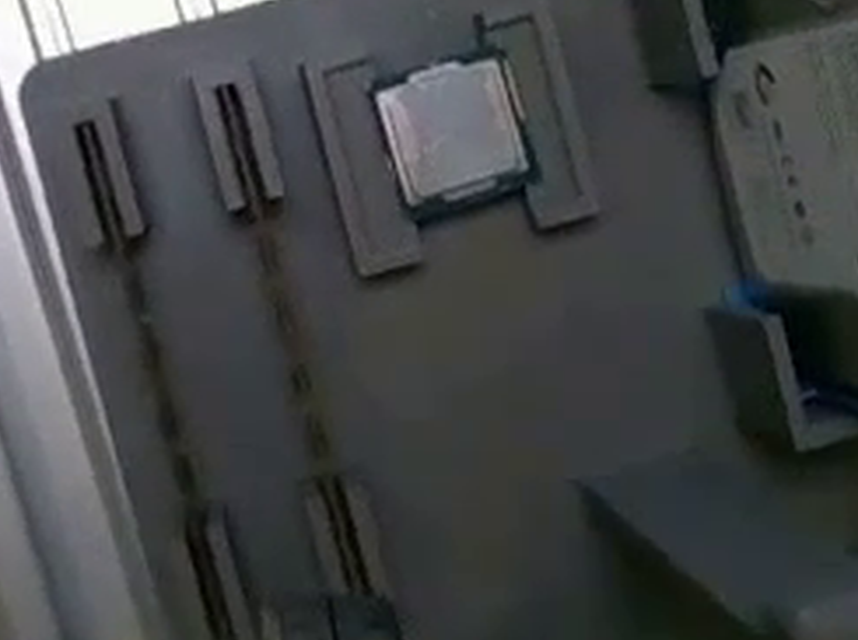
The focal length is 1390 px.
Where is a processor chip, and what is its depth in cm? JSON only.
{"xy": [450, 117], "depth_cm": 34.9}
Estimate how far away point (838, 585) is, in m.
0.238
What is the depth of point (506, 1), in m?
0.356
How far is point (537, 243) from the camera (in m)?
0.361
